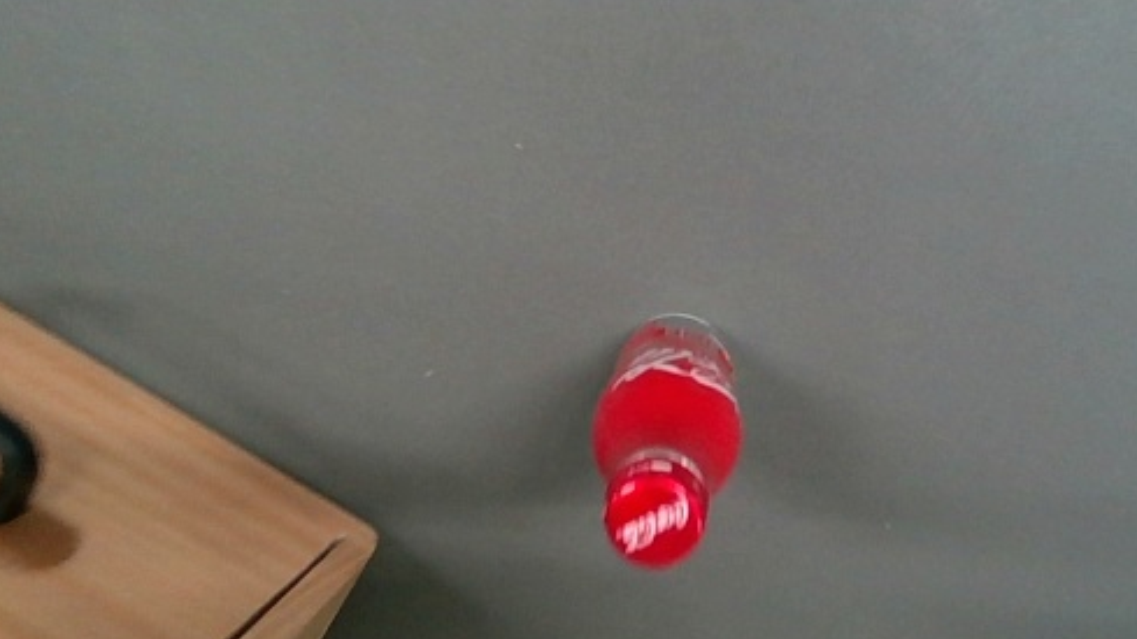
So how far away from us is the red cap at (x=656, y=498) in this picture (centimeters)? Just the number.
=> 22.8
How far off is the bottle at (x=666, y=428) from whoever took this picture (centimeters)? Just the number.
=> 26.3
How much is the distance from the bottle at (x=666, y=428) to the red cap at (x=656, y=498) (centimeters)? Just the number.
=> 3.9
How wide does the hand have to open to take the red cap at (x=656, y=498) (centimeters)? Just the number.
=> 2.6
